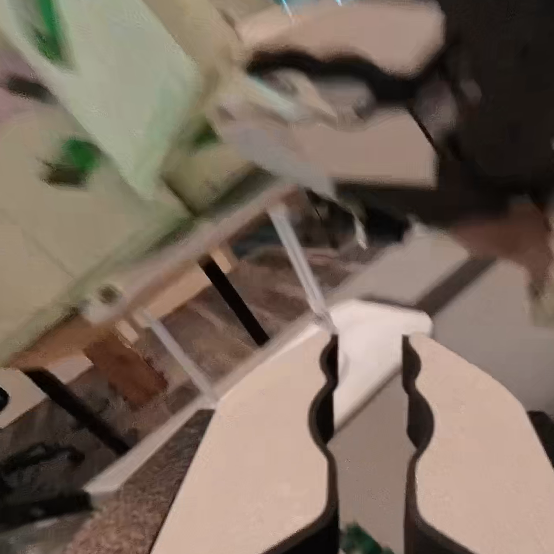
1. I need to know: is the spot at (186, 551) nearer the camera than the spot at (78, 6) is?
Yes
2. how far is it the spot at (186, 551) to the spot at (506, 161)
Tell me briefly.
roughly 17.2 cm
3. Is it the case that the spot at (407, 442) is closer to the camera than the spot at (506, 161)?
No
4. Estimate depth: the spot at (39, 515). Tell me briefly.
Roughly 32.2 cm.
